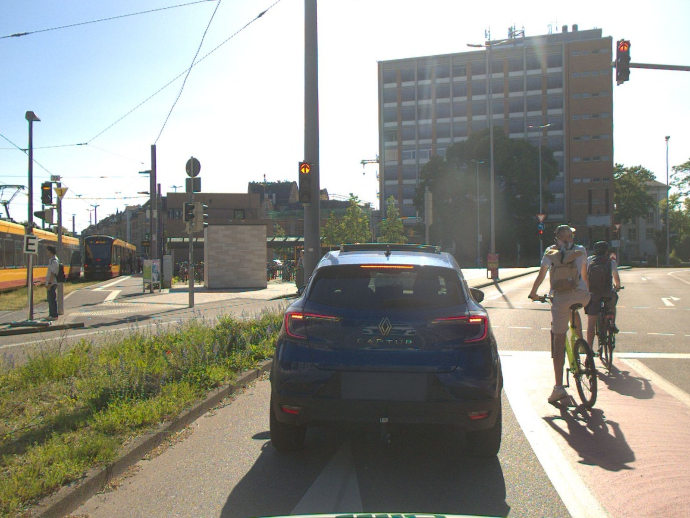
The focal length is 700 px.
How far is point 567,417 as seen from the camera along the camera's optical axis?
6971mm

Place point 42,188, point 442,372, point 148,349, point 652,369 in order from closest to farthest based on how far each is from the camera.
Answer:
point 442,372 < point 148,349 < point 652,369 < point 42,188

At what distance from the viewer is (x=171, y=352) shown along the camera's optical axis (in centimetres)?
811

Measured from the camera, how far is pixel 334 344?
4.99 meters

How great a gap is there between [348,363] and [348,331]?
22 centimetres

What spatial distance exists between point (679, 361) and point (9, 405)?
889 centimetres

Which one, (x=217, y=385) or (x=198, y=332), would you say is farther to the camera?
(x=198, y=332)

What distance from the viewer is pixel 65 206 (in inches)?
631

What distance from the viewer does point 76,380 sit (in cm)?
750

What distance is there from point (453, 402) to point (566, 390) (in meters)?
2.99

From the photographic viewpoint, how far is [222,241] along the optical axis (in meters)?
32.2

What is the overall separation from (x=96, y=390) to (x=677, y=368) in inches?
301

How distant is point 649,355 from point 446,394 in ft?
24.0

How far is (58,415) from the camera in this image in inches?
235

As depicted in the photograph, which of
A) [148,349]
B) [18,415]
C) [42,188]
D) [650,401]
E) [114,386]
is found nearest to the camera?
[18,415]

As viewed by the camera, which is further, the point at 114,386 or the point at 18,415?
the point at 114,386

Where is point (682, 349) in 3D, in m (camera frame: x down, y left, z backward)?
(1.44, -5.62, -11.55)

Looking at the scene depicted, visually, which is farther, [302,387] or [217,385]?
[217,385]

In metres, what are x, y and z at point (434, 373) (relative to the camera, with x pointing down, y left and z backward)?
(0.78, -0.64, -4.99)

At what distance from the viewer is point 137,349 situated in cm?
910

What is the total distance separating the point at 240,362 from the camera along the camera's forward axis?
8.68 meters

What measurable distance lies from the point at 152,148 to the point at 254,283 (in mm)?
9984

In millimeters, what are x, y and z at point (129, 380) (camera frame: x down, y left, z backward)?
(1057, 1963, -6369)
